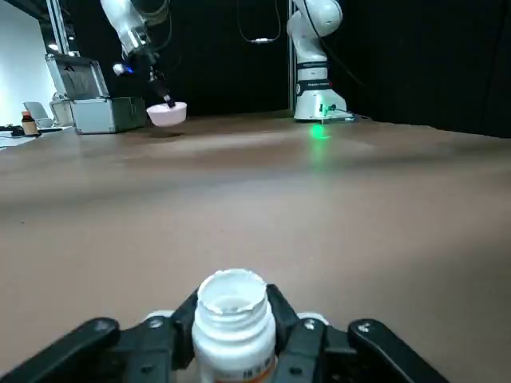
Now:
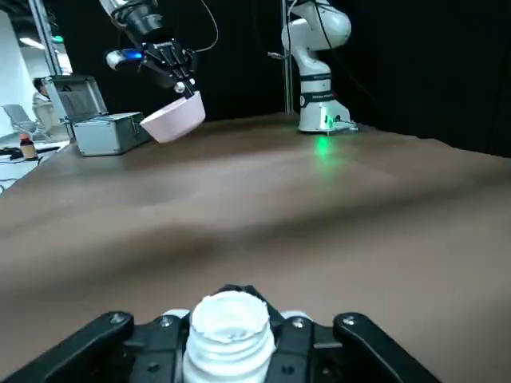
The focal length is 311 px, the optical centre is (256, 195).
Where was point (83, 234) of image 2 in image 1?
[50, 179]
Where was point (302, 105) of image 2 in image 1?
[298, 94]
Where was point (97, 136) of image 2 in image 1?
[93, 114]
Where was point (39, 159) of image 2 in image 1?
[38, 135]
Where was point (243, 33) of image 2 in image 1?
[249, 29]
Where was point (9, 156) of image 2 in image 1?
[11, 132]
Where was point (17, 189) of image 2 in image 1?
[6, 152]
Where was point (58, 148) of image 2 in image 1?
[60, 129]
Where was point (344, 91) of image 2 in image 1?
[342, 82]
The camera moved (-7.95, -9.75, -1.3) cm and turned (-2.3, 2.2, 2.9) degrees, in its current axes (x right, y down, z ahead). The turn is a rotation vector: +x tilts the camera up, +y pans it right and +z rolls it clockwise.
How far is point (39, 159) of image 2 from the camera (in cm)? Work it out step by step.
In image 1: (38, 135)
Lens distortion: small
Without the rotation = (38, 135) rotated by (2.3, -2.2, -2.9) degrees = (15, 132)
Shift in y = 132 - 159 = -27 px
Pixels from centre = 132 - 195 = -63 px
Depth = (focal length × move down - pixels from centre × move ahead) / shift = (311 × (-9.75) - (-63) × (-1.3)) / (-27) = (-3032.25 - 81.9) / (-27) = -3114.15 / (-27) = 115.3 cm
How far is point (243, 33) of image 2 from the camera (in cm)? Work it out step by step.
In image 1: (249, 29)
Lens distortion: small
Without the rotation = (249, 29) rotated by (2.3, -2.2, -2.9) degrees = (228, 13)
Shift in y = 13 - 33 = -20 px
Pixels from centre = 13 - 195 = -182 px
Depth = (focal length × move down - pixels from centre × move ahead) / shift = (311 × (-9.75) - (-182) × (-1.3)) / (-20) = (-3032.25 - 236.6) / (-20) = -3268.85 / (-20) = 163.4 cm
